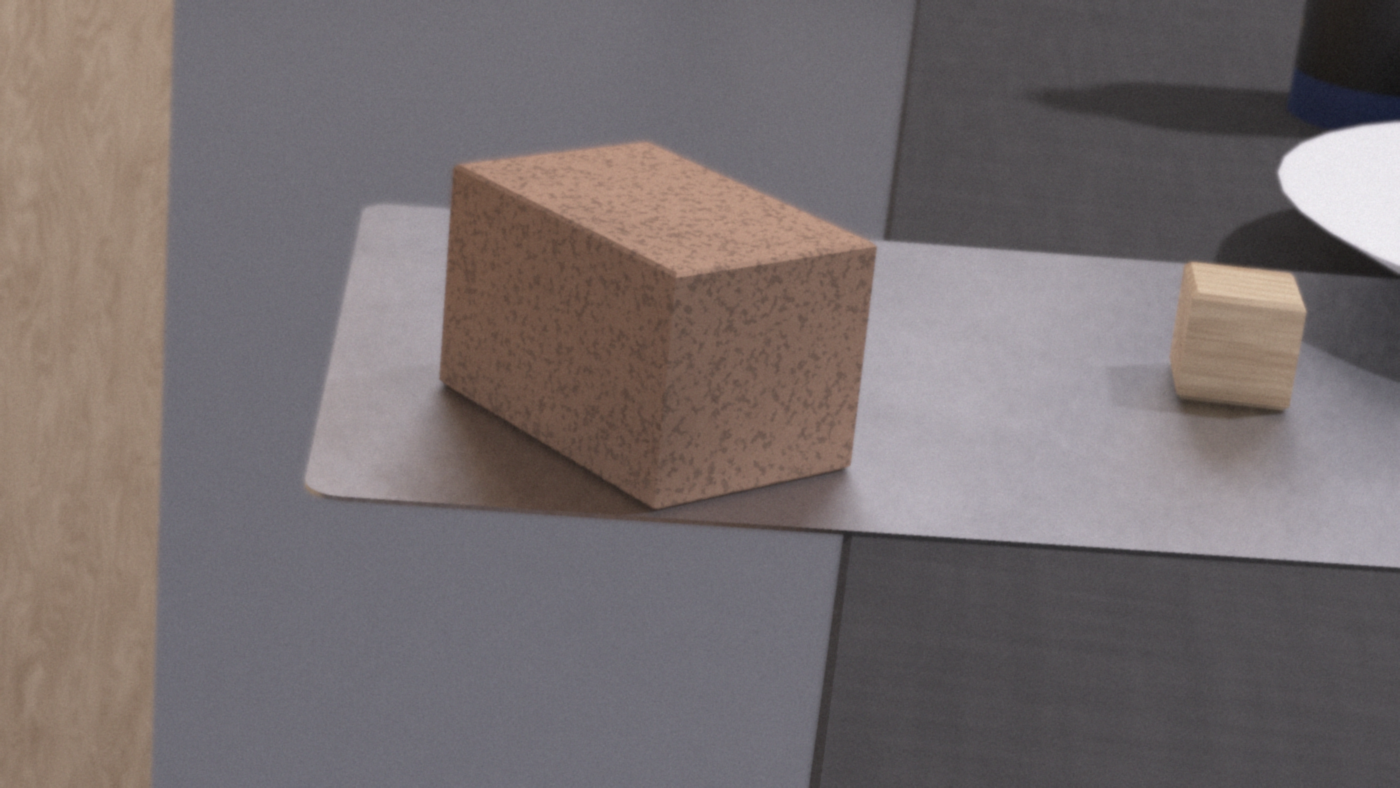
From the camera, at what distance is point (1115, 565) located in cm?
58.5

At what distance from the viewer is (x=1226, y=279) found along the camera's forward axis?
0.68 m

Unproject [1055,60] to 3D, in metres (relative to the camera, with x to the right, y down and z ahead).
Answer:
(0.124, -0.116, 0.998)

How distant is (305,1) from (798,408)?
3.50 meters

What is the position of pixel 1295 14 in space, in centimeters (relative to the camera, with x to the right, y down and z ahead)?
(23.1, -14.7, 110.8)

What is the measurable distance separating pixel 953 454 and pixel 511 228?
4.32 inches

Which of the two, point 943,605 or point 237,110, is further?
point 237,110

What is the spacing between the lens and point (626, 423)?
1.931 feet

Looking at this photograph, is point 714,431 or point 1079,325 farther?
point 1079,325

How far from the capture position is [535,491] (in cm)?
59.0

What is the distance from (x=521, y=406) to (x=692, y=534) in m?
1.77

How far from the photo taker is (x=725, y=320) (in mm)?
580

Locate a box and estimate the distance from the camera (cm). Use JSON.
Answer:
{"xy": [655, 319], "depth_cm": 57.5}

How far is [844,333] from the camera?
0.60 m

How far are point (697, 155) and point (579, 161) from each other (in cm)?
283.6

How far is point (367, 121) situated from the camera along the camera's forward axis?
346.8 centimetres

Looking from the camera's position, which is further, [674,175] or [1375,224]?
[1375,224]

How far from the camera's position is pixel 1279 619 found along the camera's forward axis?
567 mm
